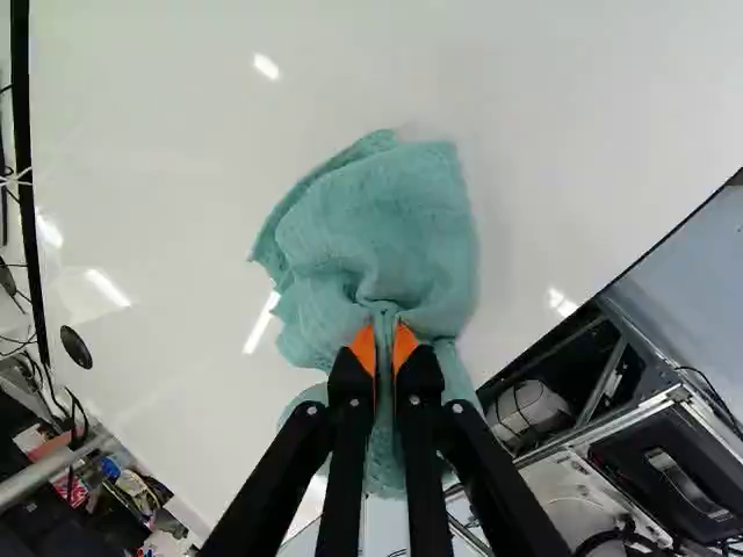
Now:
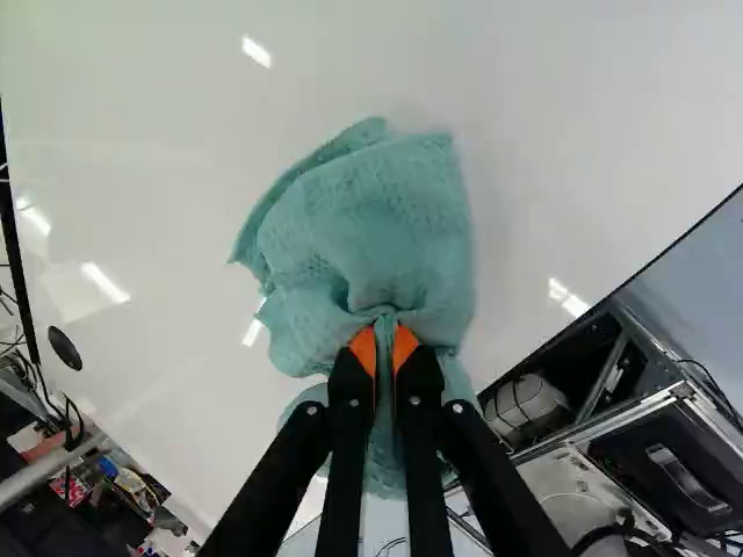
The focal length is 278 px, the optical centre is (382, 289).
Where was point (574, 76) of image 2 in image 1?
[563, 94]
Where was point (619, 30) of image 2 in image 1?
[603, 54]
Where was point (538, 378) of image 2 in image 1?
[538, 384]
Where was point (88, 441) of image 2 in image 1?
[92, 442]
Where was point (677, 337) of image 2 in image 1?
[676, 344]
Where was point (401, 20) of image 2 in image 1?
[409, 44]
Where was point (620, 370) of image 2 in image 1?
[619, 375]
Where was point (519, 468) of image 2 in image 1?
[521, 471]
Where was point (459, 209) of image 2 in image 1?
[460, 212]
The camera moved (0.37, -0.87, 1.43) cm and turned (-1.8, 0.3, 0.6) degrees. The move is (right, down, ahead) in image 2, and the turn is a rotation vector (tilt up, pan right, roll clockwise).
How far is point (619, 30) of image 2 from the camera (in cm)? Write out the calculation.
Match in image 1: (603, 54)
Lens distortion: too large to triangulate
Depth by eye ≈ 11.7 cm
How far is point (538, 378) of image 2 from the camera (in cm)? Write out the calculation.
Match in image 1: (538, 384)
Lens distortion: small
Corrected for the turn = (538, 384) rotated by (1.8, -0.3, -0.6) degrees = (535, 372)
Disparity in y = 372 - 378 = -6 px, too small to triangulate
Depth by eye ≈ 59.6 cm
